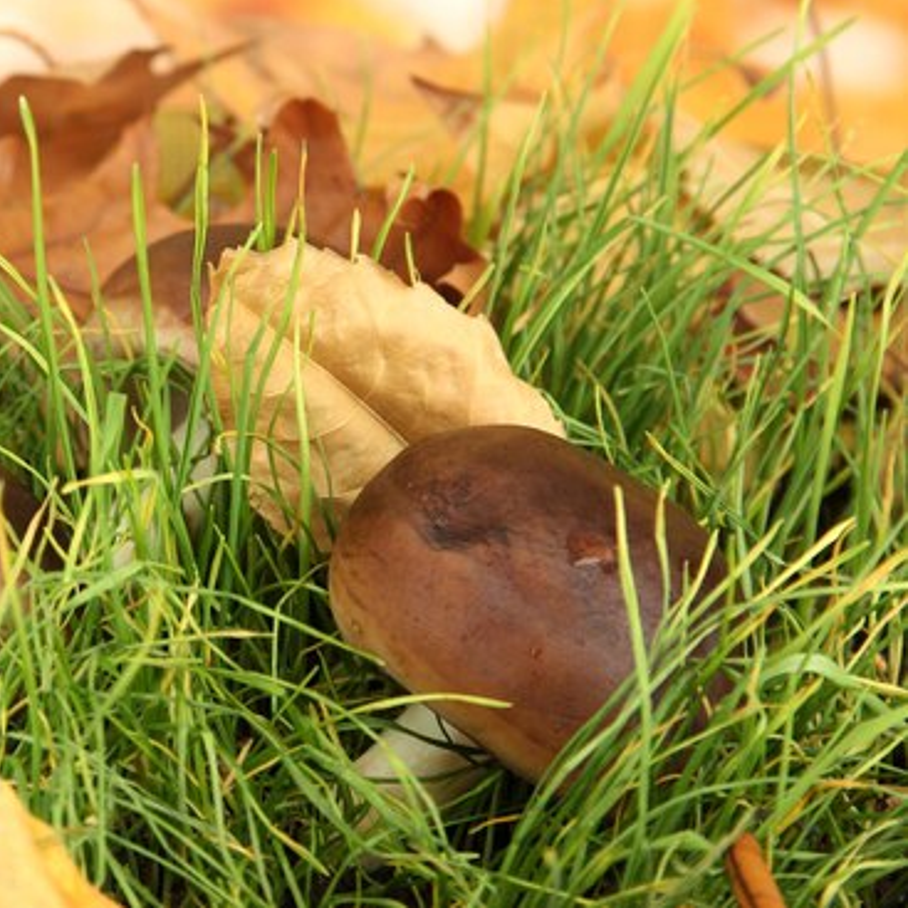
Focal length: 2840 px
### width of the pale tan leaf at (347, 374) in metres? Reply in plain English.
Approximately 0.060 m.

